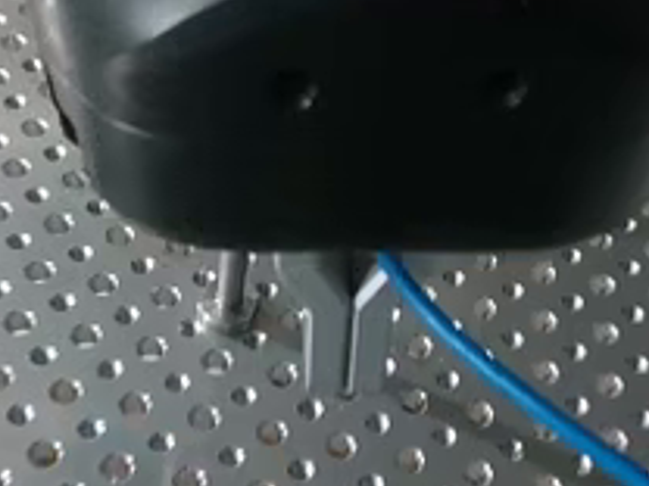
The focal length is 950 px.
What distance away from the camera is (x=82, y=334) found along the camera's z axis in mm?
281

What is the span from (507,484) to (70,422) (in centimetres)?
12.5

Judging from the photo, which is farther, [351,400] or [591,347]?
[591,347]

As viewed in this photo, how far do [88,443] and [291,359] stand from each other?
6.5 centimetres

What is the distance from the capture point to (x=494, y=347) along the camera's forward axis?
0.299m

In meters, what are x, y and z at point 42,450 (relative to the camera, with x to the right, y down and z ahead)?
(-0.077, 0.057, 0.253)

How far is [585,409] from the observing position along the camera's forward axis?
0.956 feet

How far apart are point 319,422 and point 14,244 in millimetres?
114

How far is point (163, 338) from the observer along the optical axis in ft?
0.925

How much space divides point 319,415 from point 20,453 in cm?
8.5

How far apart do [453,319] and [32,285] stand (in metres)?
0.133

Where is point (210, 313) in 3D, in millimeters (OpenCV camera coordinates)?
(-35, 22, 289)

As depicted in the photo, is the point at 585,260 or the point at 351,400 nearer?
the point at 351,400

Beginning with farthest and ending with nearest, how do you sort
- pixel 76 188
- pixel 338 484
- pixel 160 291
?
pixel 76 188 > pixel 160 291 > pixel 338 484

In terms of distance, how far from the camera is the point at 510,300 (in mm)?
313

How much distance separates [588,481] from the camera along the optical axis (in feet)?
0.896

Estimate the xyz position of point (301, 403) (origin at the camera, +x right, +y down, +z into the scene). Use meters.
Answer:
(-0.007, 0.047, 0.275)

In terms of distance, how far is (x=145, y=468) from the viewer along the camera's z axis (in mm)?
253

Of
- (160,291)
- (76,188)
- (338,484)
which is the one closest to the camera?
(338,484)

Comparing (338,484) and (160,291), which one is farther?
(160,291)

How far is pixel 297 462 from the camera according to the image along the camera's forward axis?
0.862ft

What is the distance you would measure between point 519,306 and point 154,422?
12.5cm

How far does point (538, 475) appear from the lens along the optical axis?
0.272 meters
